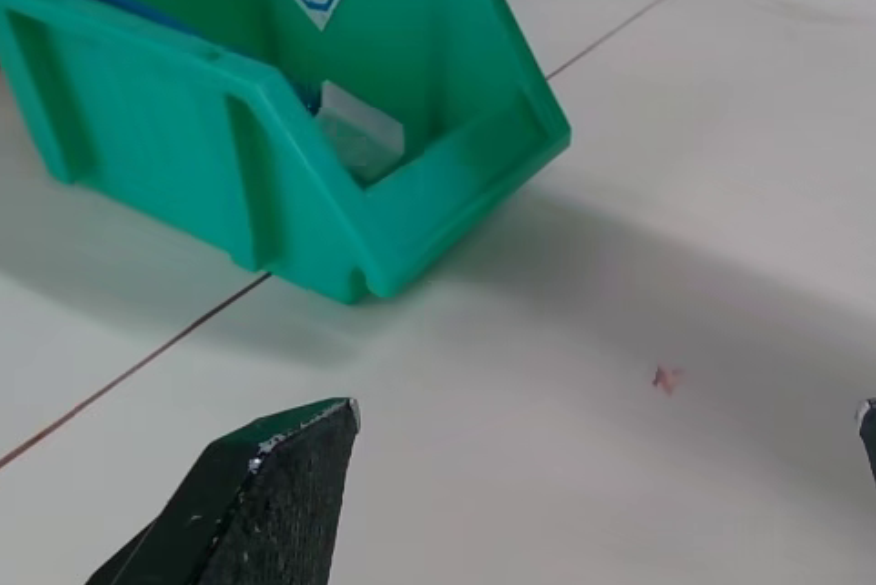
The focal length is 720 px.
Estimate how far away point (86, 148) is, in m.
0.251
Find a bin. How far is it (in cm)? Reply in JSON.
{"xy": [286, 135], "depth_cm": 18.8}
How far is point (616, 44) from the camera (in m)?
0.437
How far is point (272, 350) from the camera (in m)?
0.220
